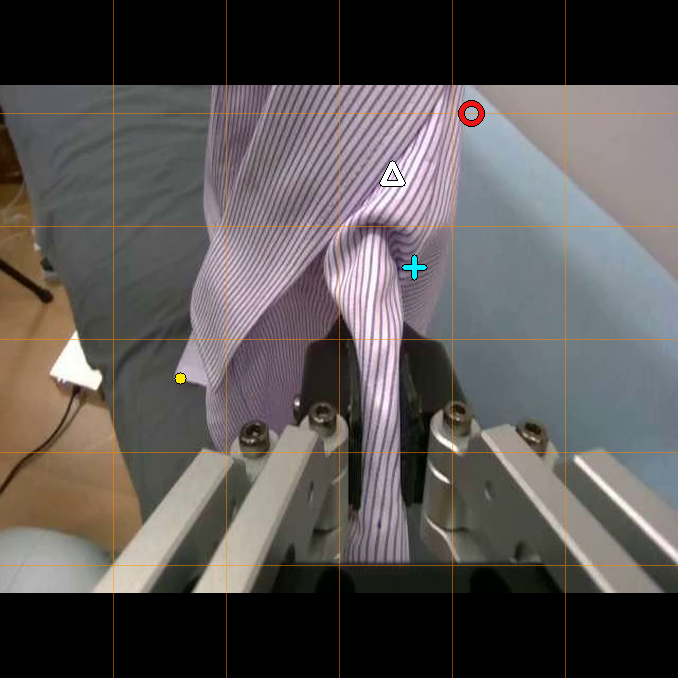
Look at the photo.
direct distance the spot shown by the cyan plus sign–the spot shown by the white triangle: 2.7 cm.
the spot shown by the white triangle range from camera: 12.0 cm.
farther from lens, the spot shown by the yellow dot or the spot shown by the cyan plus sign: The spot shown by the yellow dot.
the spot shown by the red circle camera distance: 61.7 cm.
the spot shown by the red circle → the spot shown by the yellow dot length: 61.0 cm.
